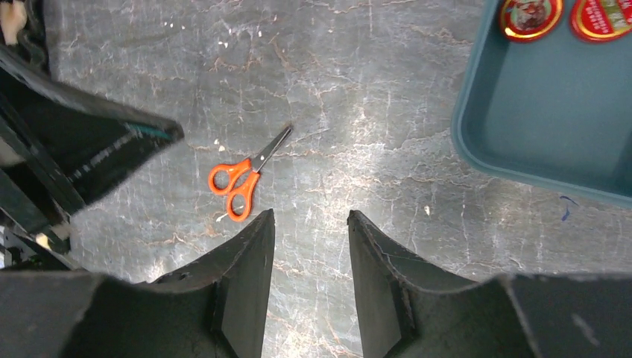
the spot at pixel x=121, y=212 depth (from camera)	333mm
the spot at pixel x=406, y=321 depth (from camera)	54mm
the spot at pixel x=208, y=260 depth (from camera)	88mm
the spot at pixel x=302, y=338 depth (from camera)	251mm
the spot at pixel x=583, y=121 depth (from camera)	154mm
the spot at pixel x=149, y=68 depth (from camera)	282mm
